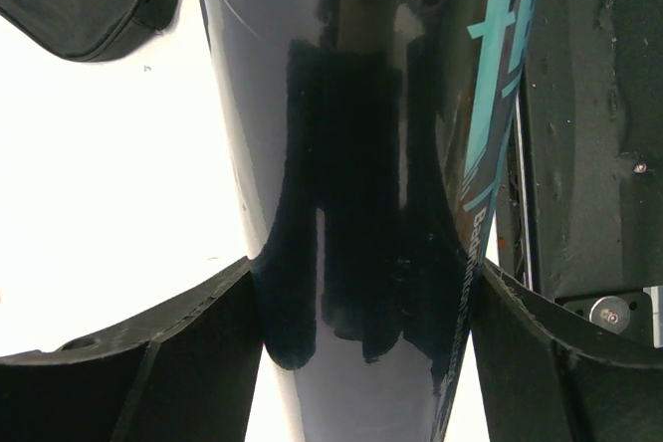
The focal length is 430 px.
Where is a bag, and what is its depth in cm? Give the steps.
Position in the image: (73, 9)
Opposite edges: (1, 15), (174, 15)
Apparent span = 174 - 1 = 173 px
Real span ≈ 10.4 cm
Depth = focal length · real span / apparent span = 430 · 10.4 / 173 = 25.8 cm
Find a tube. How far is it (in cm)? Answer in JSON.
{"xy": [361, 118], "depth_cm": 7.5}
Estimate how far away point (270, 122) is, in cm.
7.8
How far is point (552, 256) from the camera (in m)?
0.311
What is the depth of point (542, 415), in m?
0.080
